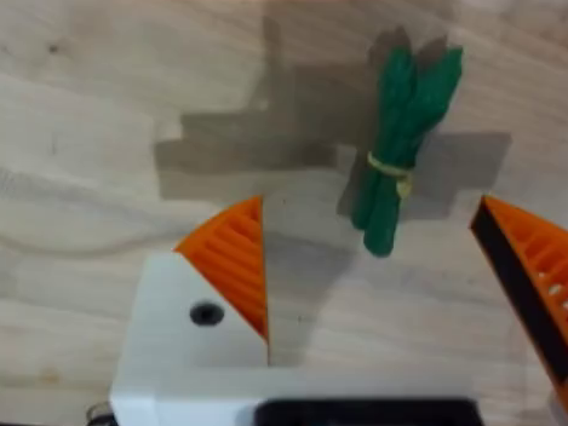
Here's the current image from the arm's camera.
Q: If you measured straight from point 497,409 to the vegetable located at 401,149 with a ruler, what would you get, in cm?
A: 26.2cm
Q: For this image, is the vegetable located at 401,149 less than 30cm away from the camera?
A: Yes
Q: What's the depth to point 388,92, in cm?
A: 20.9cm
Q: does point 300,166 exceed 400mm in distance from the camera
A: No
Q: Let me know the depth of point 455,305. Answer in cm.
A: 29.7cm
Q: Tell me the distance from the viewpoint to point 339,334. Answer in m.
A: 0.296m
